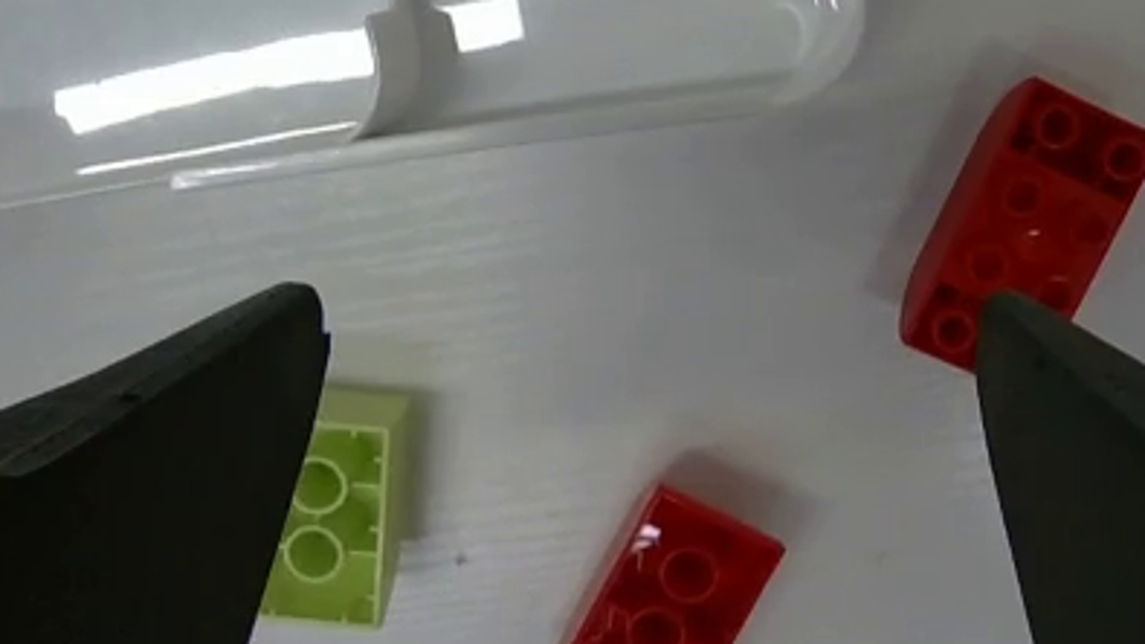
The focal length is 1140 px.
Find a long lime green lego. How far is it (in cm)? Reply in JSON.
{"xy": [337, 552], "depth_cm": 24.9}
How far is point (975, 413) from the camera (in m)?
0.266
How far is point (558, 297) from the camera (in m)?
0.261
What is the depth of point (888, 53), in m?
0.253
